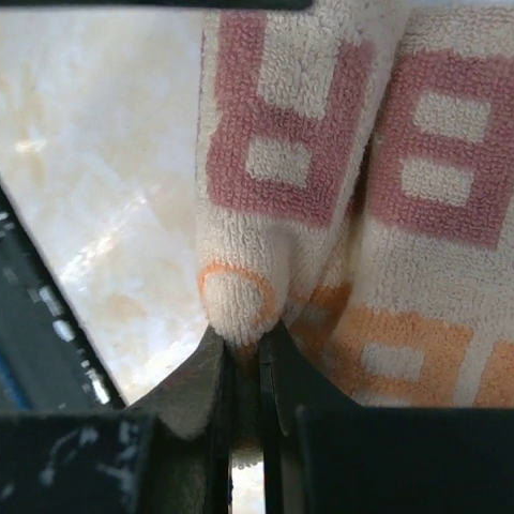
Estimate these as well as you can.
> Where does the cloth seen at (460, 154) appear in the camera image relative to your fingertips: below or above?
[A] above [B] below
[A] above
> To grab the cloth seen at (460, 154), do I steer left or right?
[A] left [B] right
[B] right
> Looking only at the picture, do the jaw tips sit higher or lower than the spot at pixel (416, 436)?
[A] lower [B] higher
[B] higher
